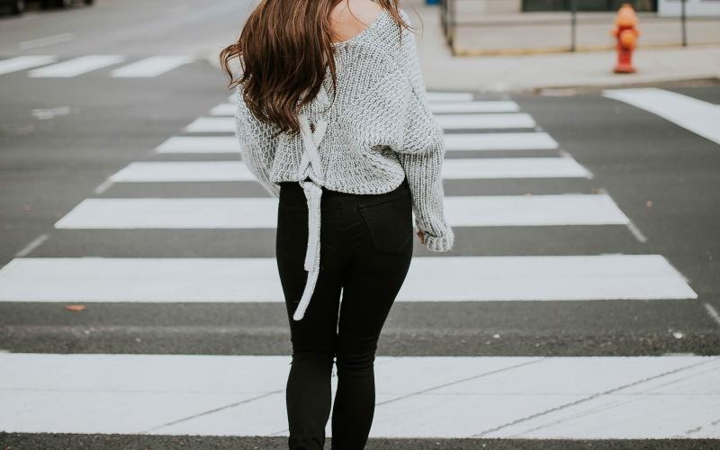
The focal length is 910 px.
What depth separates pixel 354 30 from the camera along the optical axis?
2457mm

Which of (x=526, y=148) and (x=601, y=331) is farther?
(x=526, y=148)

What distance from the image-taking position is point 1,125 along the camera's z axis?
35.5 feet

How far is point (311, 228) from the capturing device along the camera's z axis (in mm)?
2539

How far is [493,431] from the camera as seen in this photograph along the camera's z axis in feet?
11.9

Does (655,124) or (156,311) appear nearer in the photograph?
(156,311)

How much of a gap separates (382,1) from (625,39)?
12.1 m

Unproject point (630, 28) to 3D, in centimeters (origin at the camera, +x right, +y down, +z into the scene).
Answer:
(415, -302, 1395)

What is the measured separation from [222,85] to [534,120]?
5.52 metres

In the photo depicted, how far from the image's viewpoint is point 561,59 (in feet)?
51.7

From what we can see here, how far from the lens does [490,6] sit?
2664 centimetres

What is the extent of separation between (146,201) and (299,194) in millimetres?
5147

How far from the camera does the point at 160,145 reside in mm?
9648

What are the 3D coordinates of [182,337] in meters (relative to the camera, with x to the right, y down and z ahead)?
(-0.92, 0.58, 4.69)

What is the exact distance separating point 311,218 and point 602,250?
3.92 m

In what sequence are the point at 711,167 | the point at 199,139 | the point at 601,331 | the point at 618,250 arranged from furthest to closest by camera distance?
1. the point at 199,139
2. the point at 711,167
3. the point at 618,250
4. the point at 601,331

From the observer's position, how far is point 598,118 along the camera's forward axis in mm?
10734

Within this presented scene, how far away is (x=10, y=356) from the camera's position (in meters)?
4.48

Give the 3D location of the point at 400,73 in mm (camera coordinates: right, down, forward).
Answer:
(114, -424, 2543)

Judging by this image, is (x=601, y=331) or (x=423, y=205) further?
(x=601, y=331)

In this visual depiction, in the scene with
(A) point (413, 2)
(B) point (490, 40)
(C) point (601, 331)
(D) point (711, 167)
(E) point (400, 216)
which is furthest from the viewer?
(A) point (413, 2)

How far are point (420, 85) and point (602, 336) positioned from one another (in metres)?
2.45

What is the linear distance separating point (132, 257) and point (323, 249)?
147 inches
